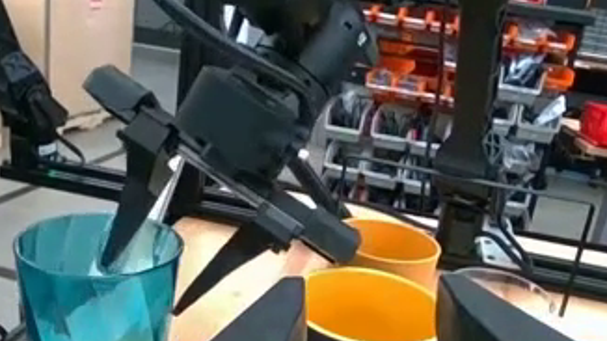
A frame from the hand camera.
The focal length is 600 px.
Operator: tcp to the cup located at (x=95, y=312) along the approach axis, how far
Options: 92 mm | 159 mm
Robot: 159 mm
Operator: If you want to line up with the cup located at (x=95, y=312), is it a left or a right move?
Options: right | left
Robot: left
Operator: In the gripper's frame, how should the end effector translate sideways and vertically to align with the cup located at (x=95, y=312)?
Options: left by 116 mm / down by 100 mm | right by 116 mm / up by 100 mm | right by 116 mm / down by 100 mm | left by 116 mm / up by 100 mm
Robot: left by 116 mm / down by 100 mm
